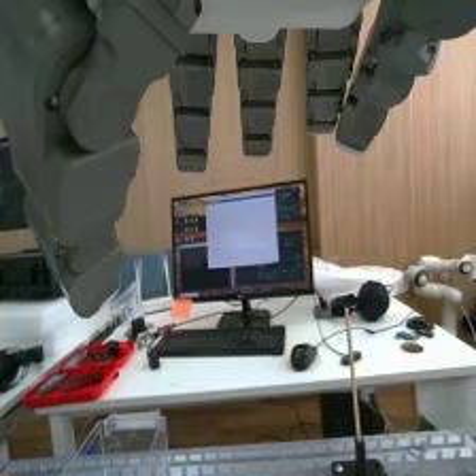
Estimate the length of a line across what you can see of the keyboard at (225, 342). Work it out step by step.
Physical size ~ 41.3 cm
Opposite edges: (158, 346), (283, 340)
Size in pixels = sqrt((283 - 158)**2 + (346 - 340)**2) = 125 px
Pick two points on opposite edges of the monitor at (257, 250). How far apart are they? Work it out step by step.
Physical size ~ 52.3 cm
Opposite edges: (172, 257), (308, 247)
Size in pixels = sqrt((308 - 172)**2 + (257 - 247)**2) = 136 px
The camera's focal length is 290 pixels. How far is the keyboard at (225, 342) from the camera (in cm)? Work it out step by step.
Depth = focal length * physical size / size in pixels = 290 * 41.3 / 125 = 95.8 cm
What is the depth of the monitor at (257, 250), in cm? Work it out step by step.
Depth = focal length * physical size / size in pixels = 290 * 52.3 / 136 = 111.5 cm
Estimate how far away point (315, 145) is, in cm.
250.6
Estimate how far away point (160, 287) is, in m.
2.43
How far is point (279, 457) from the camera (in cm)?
42.9
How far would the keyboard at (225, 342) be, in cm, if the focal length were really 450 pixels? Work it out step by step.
Depth = focal length * physical size / size in pixels = 450 * 41.3 / 125 = 148.7 cm
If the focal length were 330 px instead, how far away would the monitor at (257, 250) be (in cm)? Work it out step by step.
Depth = focal length * physical size / size in pixels = 330 * 52.3 / 136 = 126.9 cm
